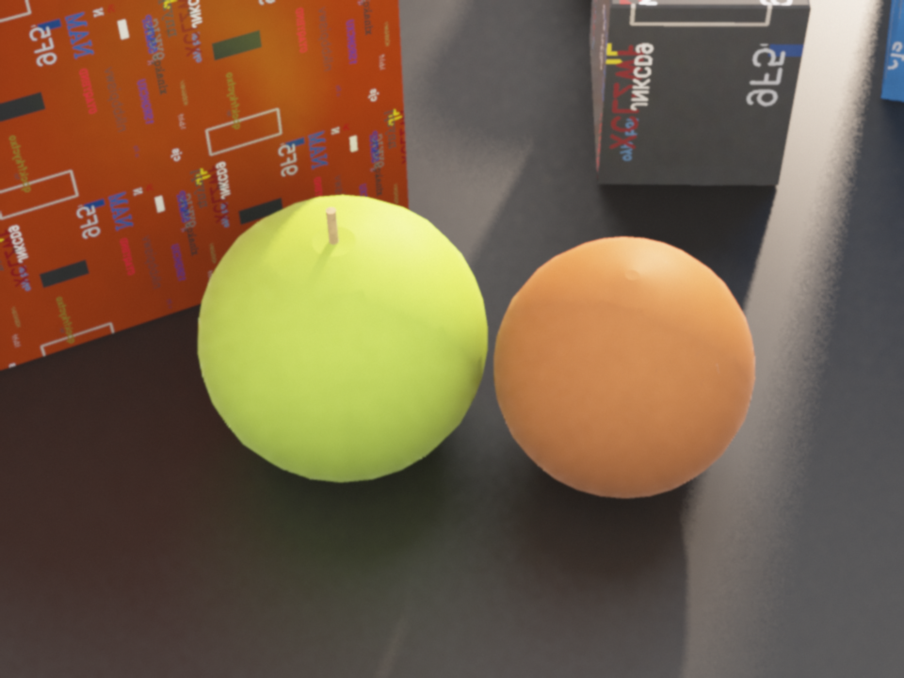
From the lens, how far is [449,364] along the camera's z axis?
1.232ft

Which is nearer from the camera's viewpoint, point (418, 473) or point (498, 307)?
point (418, 473)

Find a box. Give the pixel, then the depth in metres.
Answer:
(694, 88), 0.462 metres

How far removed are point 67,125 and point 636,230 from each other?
179 mm

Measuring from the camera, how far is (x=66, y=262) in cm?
42.4

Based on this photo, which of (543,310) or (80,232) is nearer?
(543,310)

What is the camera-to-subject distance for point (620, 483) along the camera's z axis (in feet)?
1.232

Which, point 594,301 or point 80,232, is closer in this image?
point 594,301

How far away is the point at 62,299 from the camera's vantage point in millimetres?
432

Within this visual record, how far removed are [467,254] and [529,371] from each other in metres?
0.106

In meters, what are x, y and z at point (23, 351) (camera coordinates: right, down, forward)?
(-0.123, 0.004, 0.439)

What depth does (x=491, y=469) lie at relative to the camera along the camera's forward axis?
0.413 meters

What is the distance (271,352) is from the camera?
36.6cm

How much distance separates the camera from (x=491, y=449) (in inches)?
16.45

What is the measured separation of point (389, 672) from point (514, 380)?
0.254ft

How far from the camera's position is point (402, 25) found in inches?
21.77

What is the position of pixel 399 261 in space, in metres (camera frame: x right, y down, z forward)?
(-0.013, -0.019, 0.373)

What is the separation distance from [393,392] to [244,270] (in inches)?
1.90
